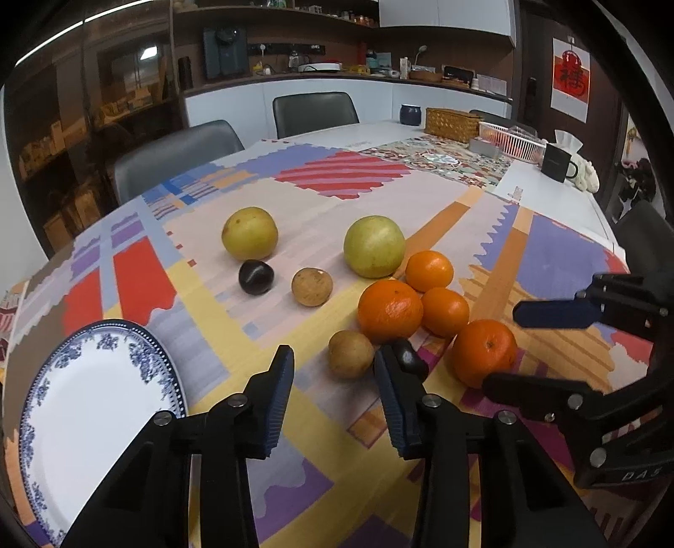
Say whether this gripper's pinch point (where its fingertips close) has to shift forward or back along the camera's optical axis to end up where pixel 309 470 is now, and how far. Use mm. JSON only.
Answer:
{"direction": "back", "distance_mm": 25}

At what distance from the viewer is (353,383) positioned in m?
0.141

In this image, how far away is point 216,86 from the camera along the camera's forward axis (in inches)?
30.30

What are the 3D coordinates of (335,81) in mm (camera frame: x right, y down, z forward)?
(6, -1207, 1178)

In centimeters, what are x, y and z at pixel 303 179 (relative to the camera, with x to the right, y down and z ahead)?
(-4.6, -16.5, 37.3)

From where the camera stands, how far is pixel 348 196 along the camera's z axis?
31.9 centimetres

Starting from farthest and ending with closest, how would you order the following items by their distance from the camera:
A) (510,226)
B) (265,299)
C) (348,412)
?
1. (510,226)
2. (265,299)
3. (348,412)

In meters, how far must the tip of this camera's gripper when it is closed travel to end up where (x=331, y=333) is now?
0.037

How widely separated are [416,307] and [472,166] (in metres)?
0.480

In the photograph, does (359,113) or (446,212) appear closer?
(446,212)

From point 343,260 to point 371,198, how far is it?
135 mm

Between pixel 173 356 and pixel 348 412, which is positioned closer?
pixel 348 412

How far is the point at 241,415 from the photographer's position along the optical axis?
0.072 metres

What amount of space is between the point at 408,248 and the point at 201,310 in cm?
18.8

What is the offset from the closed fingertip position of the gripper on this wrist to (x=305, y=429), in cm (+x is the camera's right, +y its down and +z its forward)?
(-1.5, 4.0, -0.9)

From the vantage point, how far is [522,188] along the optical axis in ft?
1.266

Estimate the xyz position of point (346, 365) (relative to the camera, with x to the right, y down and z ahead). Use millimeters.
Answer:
(7, 41, 131)

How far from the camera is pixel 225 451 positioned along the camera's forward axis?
0.182 ft

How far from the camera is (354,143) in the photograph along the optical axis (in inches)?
21.97

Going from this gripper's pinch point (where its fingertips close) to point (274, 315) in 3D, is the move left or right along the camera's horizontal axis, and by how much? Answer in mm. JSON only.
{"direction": "left", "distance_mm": 42}

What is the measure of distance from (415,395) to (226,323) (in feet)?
0.465

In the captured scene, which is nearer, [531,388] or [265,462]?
[531,388]

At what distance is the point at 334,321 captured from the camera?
0.573 ft

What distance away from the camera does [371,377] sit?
0.143 m

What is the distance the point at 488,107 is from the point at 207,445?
1997 mm

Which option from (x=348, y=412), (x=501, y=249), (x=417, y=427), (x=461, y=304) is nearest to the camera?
(x=417, y=427)

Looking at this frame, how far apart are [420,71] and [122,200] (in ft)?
6.675
